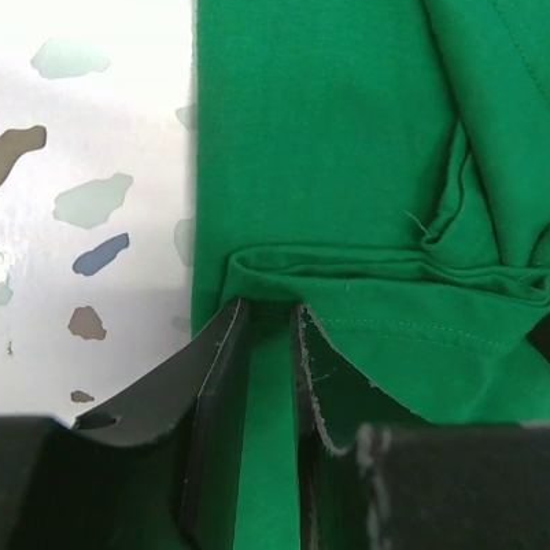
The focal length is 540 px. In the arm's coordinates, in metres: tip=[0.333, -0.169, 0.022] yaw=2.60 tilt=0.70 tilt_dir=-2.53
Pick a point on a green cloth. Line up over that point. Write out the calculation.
Green cloth: at (536, 56)
Going straight down, the gripper lands at: (265, 309)
Gap right in the image: about 0.082 m
Gap up in the image: about 0.071 m
Image right, in the arm's axes = (cos(yaw), sin(yaw)) = (cos(2.60), sin(2.60)) = (-0.857, 0.516)
Image up, in the arm's axes = (-sin(yaw), cos(yaw)) = (-0.516, -0.857)
Move = gap right * image right + gap up * image up = 0.082 * (-0.857, 0.516) + 0.071 * (-0.516, -0.857) = (-0.107, -0.019) m
Goal = tip + move = (0.333, -0.169) + (-0.107, -0.019) = (0.226, -0.188) m
Length of the move = sqrt((-0.107)^2 + (-0.019)^2) = 0.109 m
Lined up already (within 0.02 m)? 0.109 >= 0.02, so no
